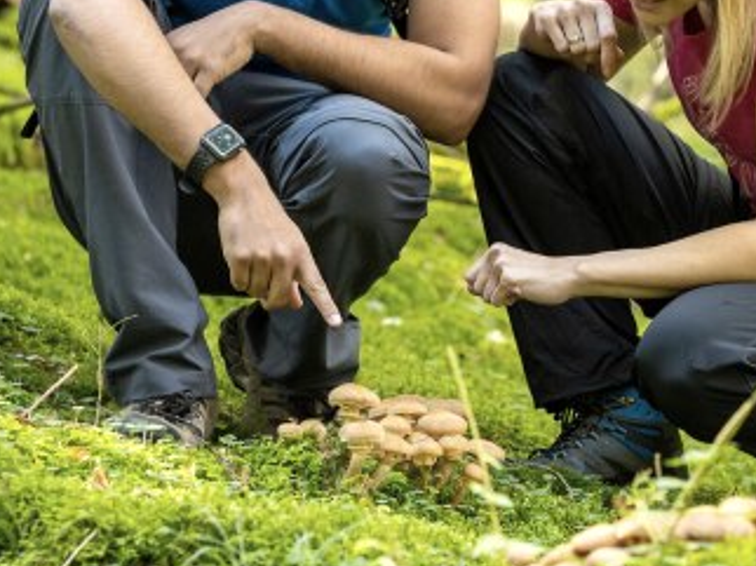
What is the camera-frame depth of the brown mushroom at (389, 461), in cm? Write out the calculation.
Opposite edges: (389, 432), (370, 489)
Real span across the line of sight ≈ 13.7 cm
Span in pixels = √((389 - 370)² + (489 - 432)²) = 60 px
Focal length ≈ 1760 px
Depth = focal length × real span / span in pixels = 1760 × 13.7 / 60 = 401.9 cm
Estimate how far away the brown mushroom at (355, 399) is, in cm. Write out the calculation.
Opposite edges: (328, 401), (382, 401)
Real span across the line of sight ≈ 12.9 cm
Span in pixels = 382 - 328 = 54 px
Depth = focal length × real span / span in pixels = 1760 × 12.9 / 54 = 420.4 cm
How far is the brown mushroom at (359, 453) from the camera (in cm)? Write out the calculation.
Opposite edges: (357, 420), (357, 477)
Real span across the line of sight ≈ 12.9 cm
Span in pixels = 477 - 420 = 57 px
Depth = focal length × real span / span in pixels = 1760 × 12.9 / 57 = 398.3 cm
